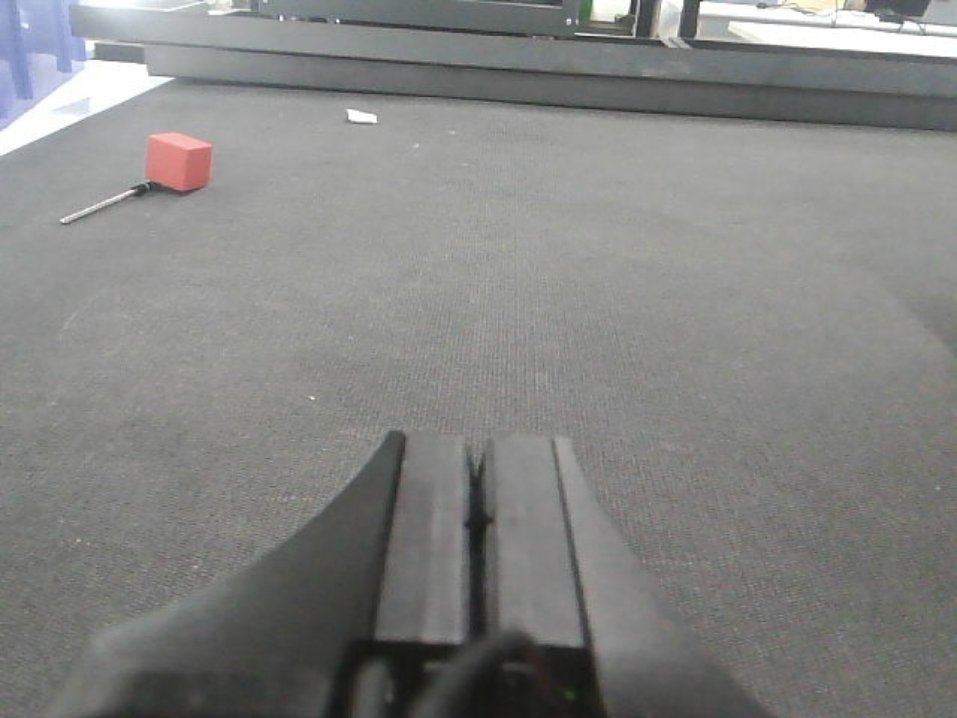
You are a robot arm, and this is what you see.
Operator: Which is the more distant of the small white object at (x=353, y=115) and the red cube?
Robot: The small white object
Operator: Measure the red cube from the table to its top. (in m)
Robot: 0.038 meters
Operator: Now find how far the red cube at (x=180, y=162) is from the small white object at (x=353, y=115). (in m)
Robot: 0.312 meters
